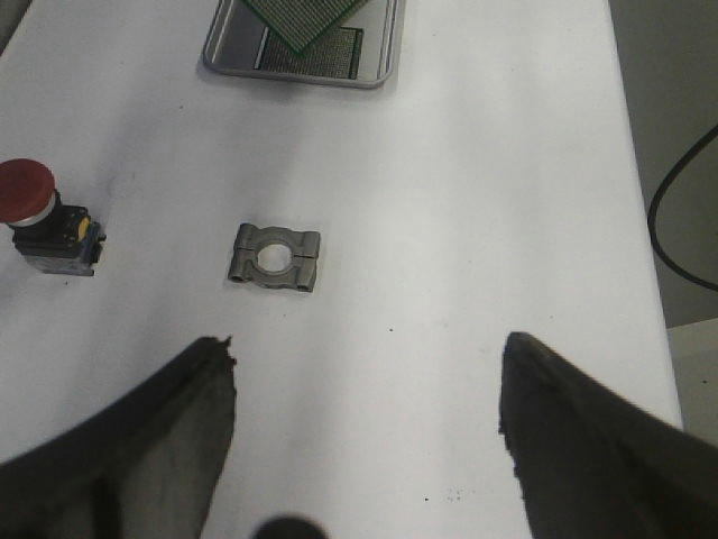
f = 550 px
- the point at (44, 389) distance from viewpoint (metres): 0.314
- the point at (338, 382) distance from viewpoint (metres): 0.318
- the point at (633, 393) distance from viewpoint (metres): 0.318
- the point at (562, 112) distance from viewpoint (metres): 0.419
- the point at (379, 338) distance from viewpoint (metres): 0.331
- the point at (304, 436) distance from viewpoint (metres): 0.305
